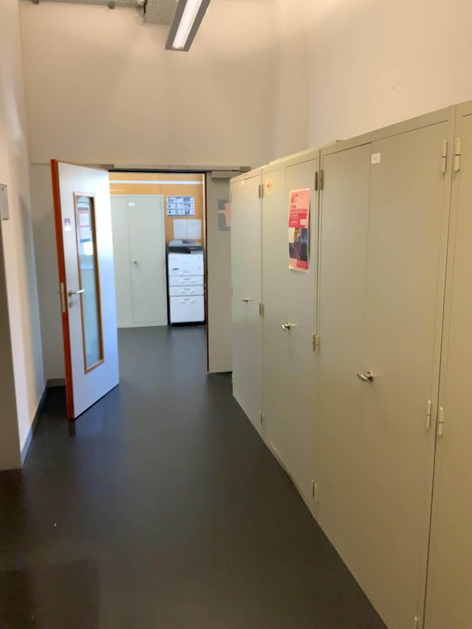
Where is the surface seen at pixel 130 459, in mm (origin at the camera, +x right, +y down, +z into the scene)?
(-686, 995, 3441)

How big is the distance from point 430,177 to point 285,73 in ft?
12.0

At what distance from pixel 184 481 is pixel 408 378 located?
1.80 m

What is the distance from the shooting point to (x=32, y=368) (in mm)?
3812

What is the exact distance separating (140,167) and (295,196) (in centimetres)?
241

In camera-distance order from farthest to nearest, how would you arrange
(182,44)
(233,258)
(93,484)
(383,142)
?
(233,258)
(182,44)
(93,484)
(383,142)

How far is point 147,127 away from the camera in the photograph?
16.3 feet

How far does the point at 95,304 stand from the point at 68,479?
179 cm

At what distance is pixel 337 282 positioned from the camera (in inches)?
93.2

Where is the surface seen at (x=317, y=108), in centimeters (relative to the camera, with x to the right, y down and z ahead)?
(70, -170, 447)

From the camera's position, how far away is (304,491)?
2941mm

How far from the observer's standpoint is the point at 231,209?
427 cm

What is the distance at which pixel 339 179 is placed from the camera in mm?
2283

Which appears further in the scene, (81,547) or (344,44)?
(344,44)

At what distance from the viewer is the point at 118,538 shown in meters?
2.62

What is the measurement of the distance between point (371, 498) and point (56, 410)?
114 inches

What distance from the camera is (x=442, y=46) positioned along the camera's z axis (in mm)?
2797

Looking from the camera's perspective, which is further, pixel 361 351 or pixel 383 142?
pixel 361 351

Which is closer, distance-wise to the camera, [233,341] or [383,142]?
[383,142]

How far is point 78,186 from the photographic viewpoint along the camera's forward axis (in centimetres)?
420

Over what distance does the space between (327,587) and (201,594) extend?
0.54 m

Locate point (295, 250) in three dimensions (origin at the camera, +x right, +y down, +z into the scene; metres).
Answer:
(0.33, -0.31, 2.90)

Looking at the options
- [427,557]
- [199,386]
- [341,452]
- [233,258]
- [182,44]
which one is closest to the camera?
[427,557]
